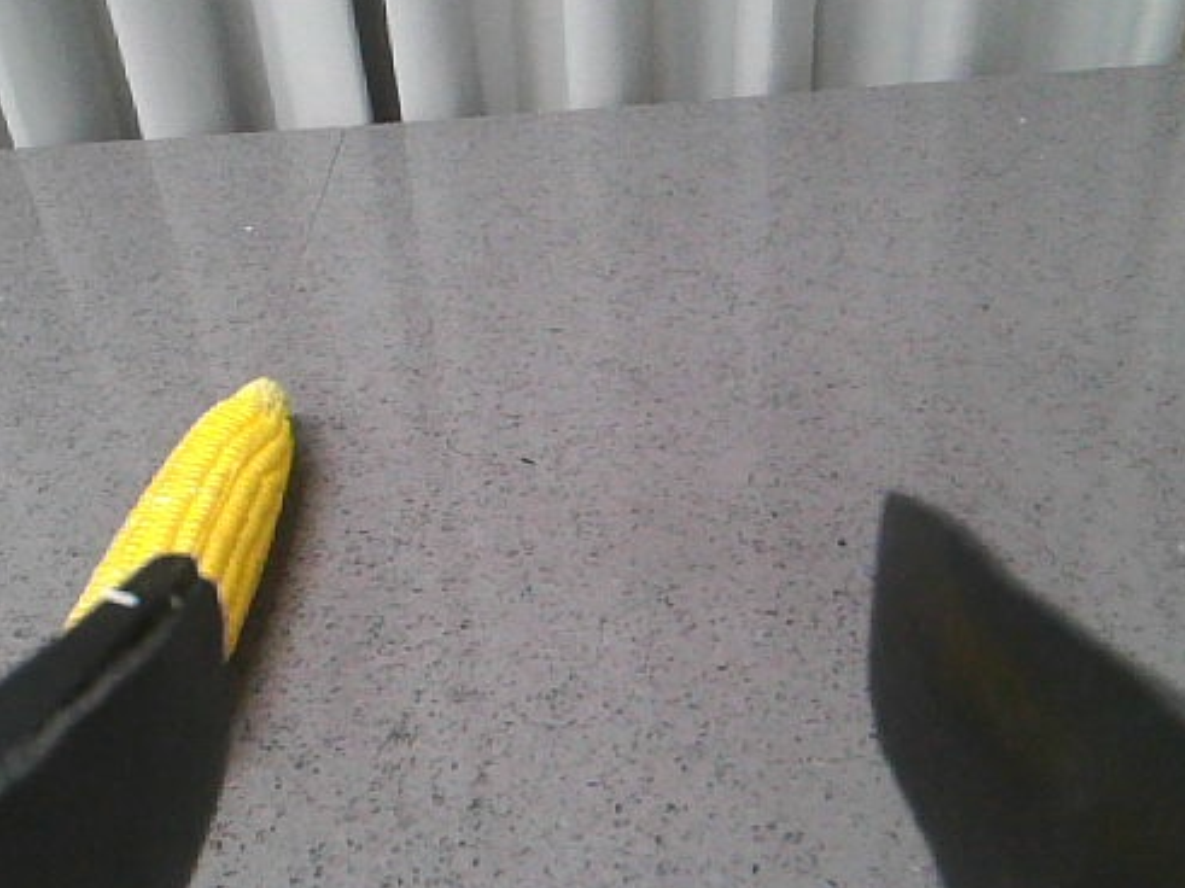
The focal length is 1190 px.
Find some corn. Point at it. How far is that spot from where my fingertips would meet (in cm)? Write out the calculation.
Where the fingertips would meet: pixel (561, 631), depth ~ 11.7 cm
Corn: pixel (208, 507), depth ~ 40.1 cm
Ahead = object depth - fingertip depth = 40.1 - 11.7 = 28.4 cm
Right of the fingertips ~ -11.1 cm
Down from the fingertips ~ 3.6 cm
Distance = sqrt(ahead**2 + right**2 + down**2) = sqrt(28.4**2 + (-11.1)**2 + 3.6**2) = 30.7 cm
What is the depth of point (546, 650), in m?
0.395
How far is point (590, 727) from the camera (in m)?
0.368
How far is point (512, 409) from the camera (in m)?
0.512
